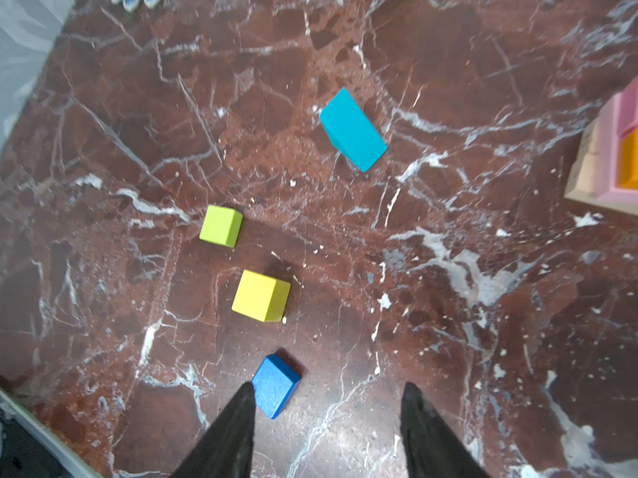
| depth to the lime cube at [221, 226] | 0.24 m. |
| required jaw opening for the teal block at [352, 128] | 0.03 m. |
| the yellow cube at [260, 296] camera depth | 0.20 m. |
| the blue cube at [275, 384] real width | 0.03 m. |
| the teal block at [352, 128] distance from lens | 0.22 m. |
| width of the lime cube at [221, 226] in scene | 0.03 m. |
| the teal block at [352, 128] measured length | 0.06 m. |
